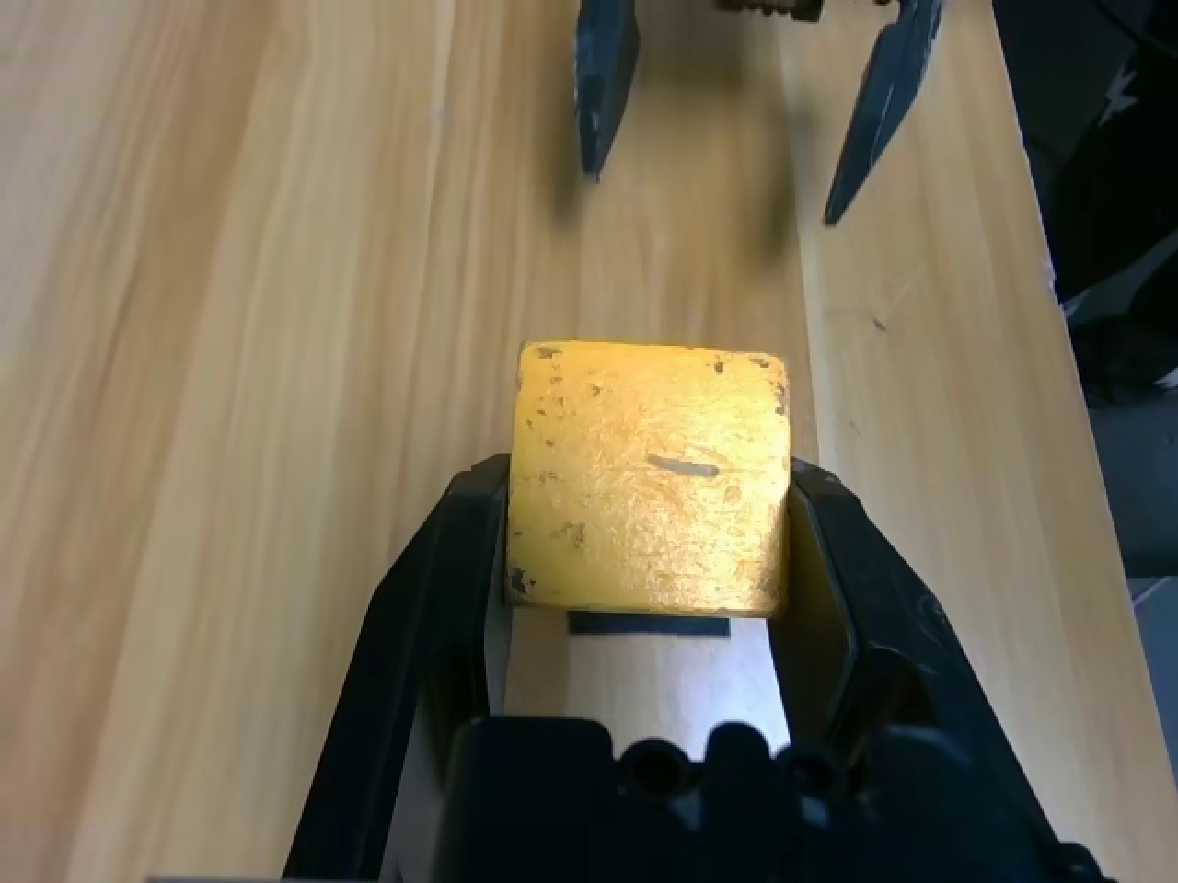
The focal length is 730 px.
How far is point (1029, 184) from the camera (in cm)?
27.0
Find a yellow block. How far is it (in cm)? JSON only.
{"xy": [648, 449], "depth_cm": 10.3}
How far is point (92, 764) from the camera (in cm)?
20.8
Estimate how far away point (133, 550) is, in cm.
23.1
